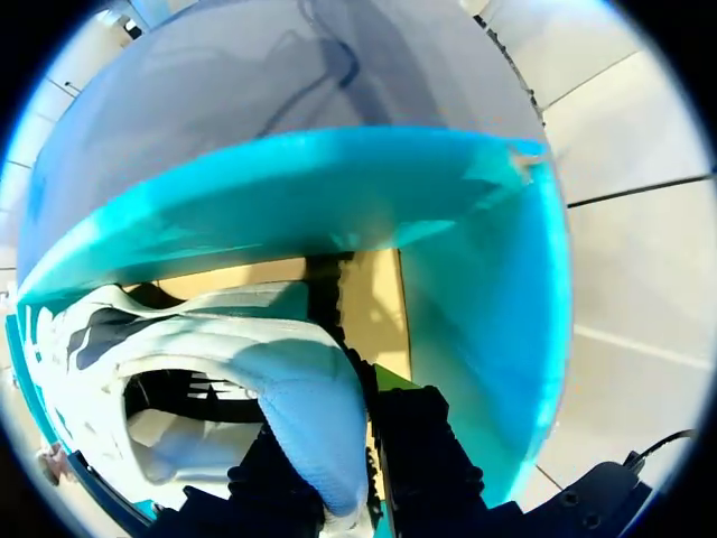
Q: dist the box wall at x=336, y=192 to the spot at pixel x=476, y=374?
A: Between the box wall at x=336, y=192 and the spot at pixel x=476, y=374, the distance is 3.4 inches.
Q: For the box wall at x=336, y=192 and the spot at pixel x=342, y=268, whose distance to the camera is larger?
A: Of the pair the box wall at x=336, y=192 and the spot at pixel x=342, y=268, the one farther out is the spot at pixel x=342, y=268.
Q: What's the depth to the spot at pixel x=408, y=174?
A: The estimated depth of the spot at pixel x=408, y=174 from the camera is 1.9 inches.
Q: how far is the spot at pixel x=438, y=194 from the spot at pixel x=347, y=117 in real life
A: Taking depth into account, the spot at pixel x=347, y=117 and the spot at pixel x=438, y=194 are 6.5 inches apart.
